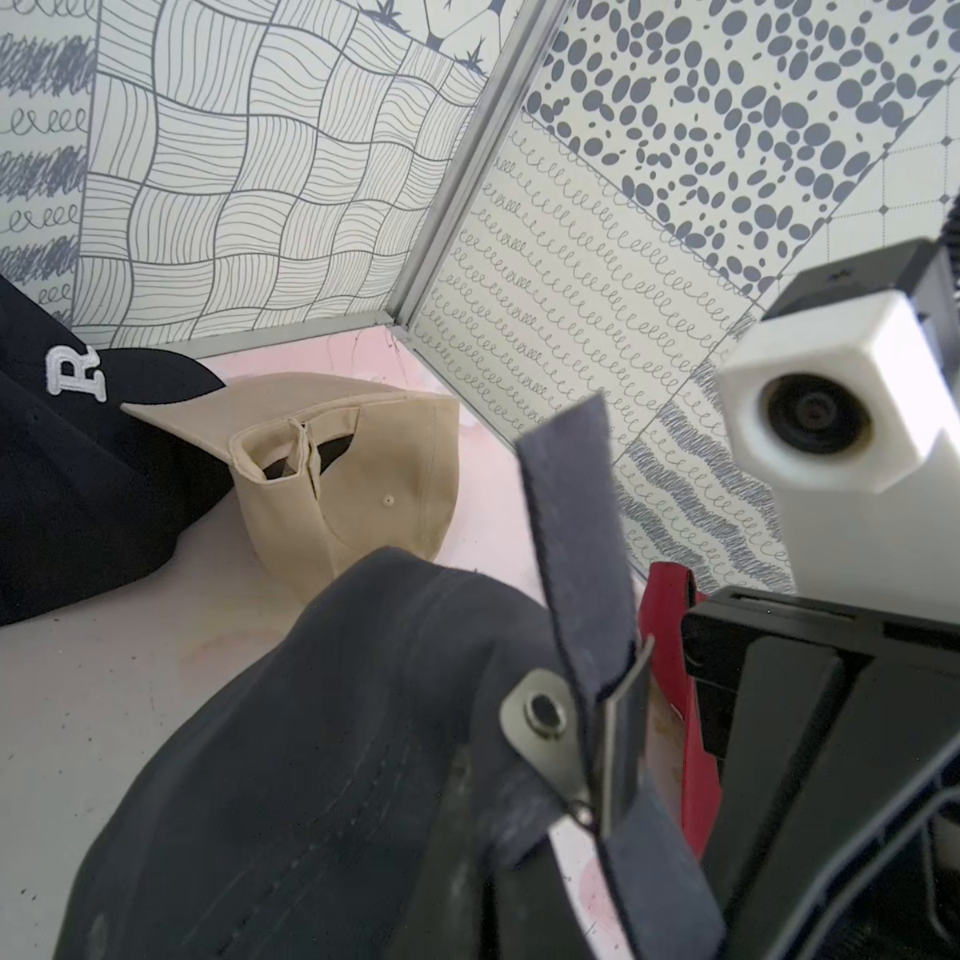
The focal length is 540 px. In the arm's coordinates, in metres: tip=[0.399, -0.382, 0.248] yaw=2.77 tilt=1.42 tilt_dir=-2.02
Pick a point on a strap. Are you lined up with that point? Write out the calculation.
Strap: pixel (569, 514)
Spot straight below the gripper: (488, 771)
Error right in the picture ≈ -0.017 m (measured in the arm's xy plane; from this camera angle, the point appears right of the landing spot)
Error up in the picture ≈ 0.002 m
Picture right, in the arm's axes = (cos(yaw), sin(yaw)) = (cos(2.77), sin(2.77)) = (-0.932, 0.363)
Picture up, in the arm's axes = (-sin(yaw), cos(yaw)) = (-0.363, -0.932)
Move = error right × picture right + error up × picture up = -0.017 × (-0.932, 0.363) + 0.002 × (-0.363, -0.932) = (0.015, -0.008) m
Goal = tip + move = (0.399, -0.382) + (0.015, -0.008) = (0.414, -0.390) m
Length of the move = √(0.015² + (-0.008)²) = 0.017 m
Lined up (within 0.02 m)? 0.017 < 0.02, so yes
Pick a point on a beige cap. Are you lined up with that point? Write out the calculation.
Beige cap: pixel (345, 474)
Spot straight below the gripper: (488, 771)
Error right in the picture ≈ -0.025 m
Error up in the picture ≈ 0.271 m
Picture right, in the arm's axes = (cos(yaw), sin(yaw)) = (cos(2.77), sin(2.77)) = (-0.932, 0.363)
Picture up, in the arm's axes = (-sin(yaw), cos(yaw)) = (-0.363, -0.932)
Move = error right × picture right + error up × picture up = -0.025 × (-0.932, 0.363) + 0.271 × (-0.363, -0.932) = (-0.075, -0.262) m
Goal = tip + move = (0.399, -0.382) + (-0.075, -0.262) = (0.324, -0.644) m
Length of the move = √((-0.075)² + (-0.262)²) = 0.273 m
Lined up (within 0.02 m)? 0.273 ≥ 0.02, so no
